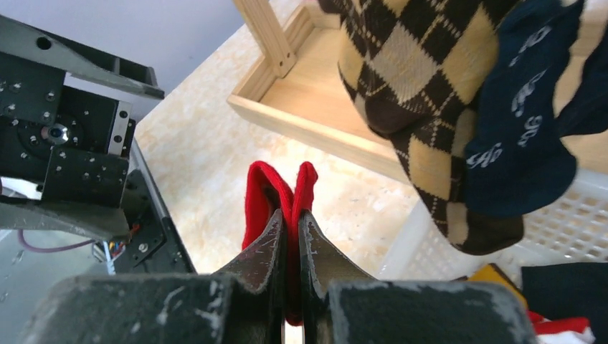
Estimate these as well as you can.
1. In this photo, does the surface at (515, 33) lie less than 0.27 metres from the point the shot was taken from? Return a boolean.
true
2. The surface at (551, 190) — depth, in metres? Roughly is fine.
roughly 0.21 metres
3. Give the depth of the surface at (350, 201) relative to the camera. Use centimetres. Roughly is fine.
roughly 39 centimetres
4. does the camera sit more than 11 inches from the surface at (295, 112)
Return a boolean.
true
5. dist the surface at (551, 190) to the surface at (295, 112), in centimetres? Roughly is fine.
roughly 36 centimetres
